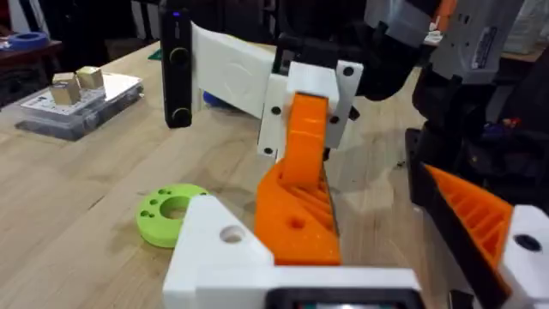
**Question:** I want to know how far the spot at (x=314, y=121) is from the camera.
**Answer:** 0.161 m.

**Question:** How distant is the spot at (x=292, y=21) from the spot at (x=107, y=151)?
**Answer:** 0.341 m.

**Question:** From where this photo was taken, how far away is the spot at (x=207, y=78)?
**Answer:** 0.286 m.

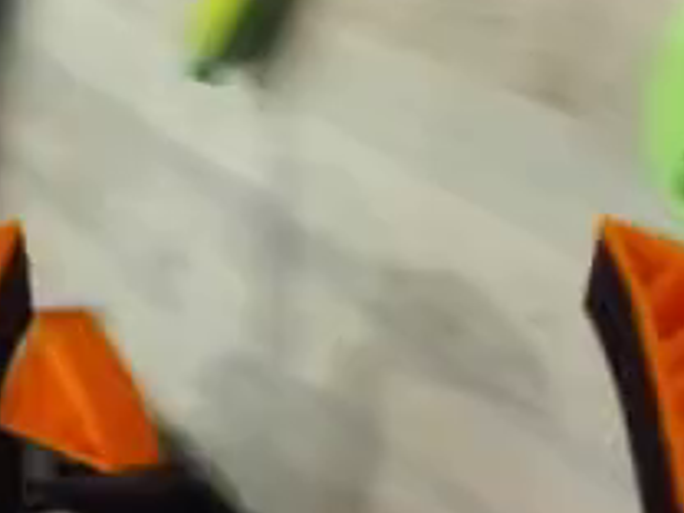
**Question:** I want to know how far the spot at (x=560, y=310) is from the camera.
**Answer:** 0.427 m.

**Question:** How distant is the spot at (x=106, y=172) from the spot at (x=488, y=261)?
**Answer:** 0.316 m.

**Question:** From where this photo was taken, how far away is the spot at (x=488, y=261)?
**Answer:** 0.454 m.

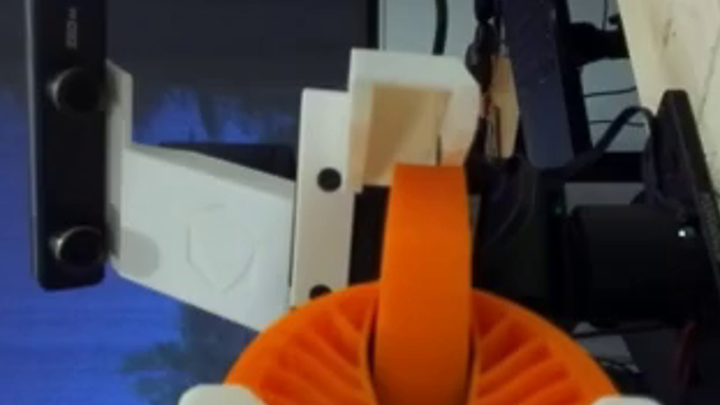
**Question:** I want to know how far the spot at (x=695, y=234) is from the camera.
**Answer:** 0.415 m.

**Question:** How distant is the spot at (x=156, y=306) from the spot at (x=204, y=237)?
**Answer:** 2.318 m.

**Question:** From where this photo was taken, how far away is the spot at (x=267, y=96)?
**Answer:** 2.846 m.

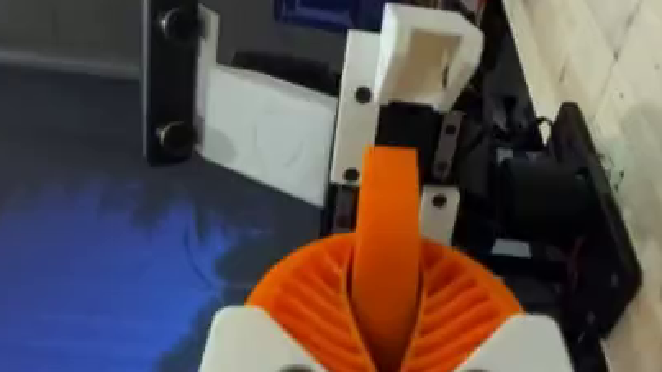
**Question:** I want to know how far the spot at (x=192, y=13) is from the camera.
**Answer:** 0.337 m.

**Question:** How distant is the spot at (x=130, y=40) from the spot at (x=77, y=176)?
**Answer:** 0.789 m.

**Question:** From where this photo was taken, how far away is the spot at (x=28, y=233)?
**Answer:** 2.723 m.

